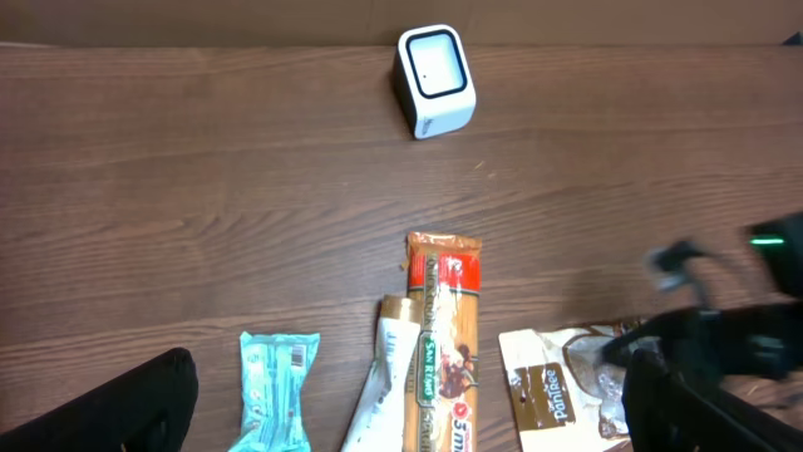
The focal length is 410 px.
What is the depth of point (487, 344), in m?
0.508
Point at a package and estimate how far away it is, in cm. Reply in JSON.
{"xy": [444, 252], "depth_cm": 50.6}
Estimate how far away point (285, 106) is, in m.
0.562
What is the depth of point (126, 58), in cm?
54.4
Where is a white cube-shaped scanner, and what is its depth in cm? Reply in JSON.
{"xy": [433, 86], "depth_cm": 53.0}
